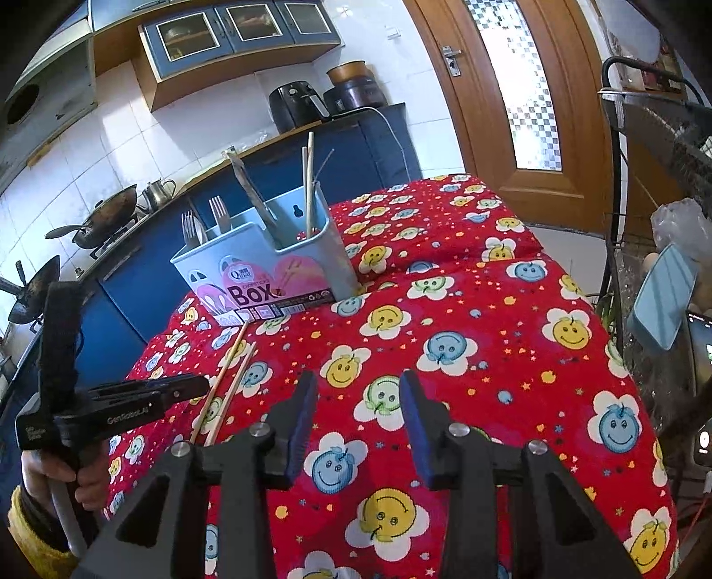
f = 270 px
I need to know if the spot at pixel [531, 175] is closer than 2 metres to the camera. Answer yes or no.
yes
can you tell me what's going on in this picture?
a hand holds a black gripper device at a table with a red smiley-flower cloth, where a light blue box of utensils and a pair of chopsticks sit, in a kitchen with blue cabinets.
I'm trying to figure out if the spot at pixel [330, 531] or the spot at pixel [379, 103] is closer to the camera. Which?
spot at pixel [330, 531]
please estimate depth for the spot at pixel [316, 291]
Give it in m. Digits only.
0.264
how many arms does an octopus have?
an octopus has eight arms.
Is the gap between the camera and the box located at [341, 258] smaller than 0.64 metres? Answer yes or no.
yes
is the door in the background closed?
yes, it's shut
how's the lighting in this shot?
it's bright enough to see the room clearly, though the edges and corners are darker.
